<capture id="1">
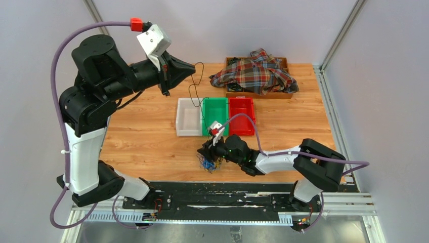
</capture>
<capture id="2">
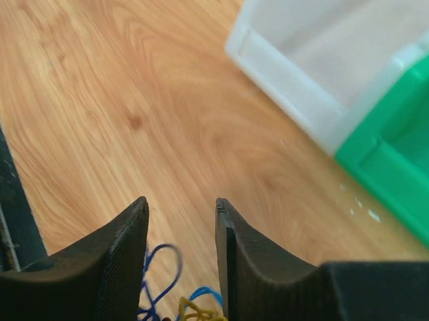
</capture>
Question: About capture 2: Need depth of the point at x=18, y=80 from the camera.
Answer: ~0.343 metres

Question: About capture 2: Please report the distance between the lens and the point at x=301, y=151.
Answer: ~0.250 metres

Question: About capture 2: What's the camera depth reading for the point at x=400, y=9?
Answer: ~0.284 metres

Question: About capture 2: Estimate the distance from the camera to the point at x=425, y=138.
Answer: ~0.233 metres

